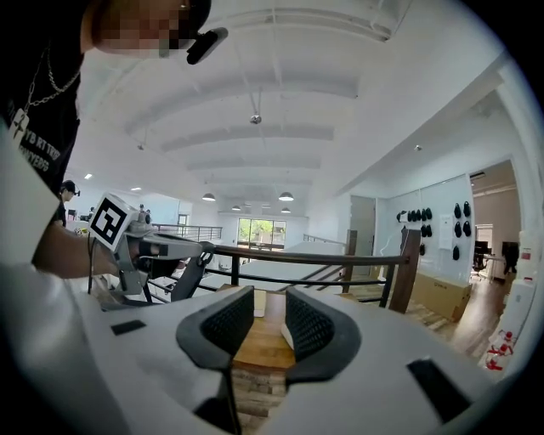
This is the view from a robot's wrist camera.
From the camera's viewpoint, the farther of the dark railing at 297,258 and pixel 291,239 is pixel 291,239.
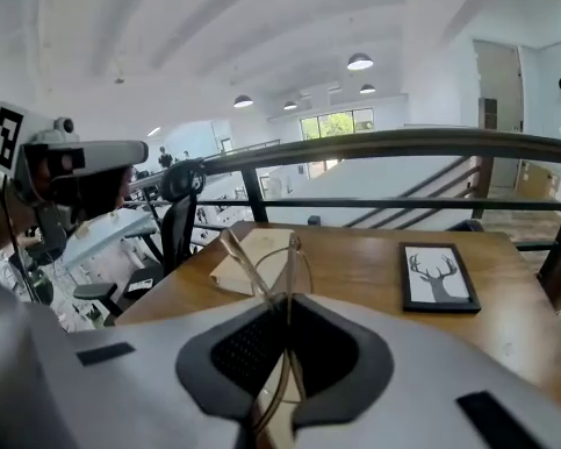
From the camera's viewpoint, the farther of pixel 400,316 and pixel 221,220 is pixel 221,220.
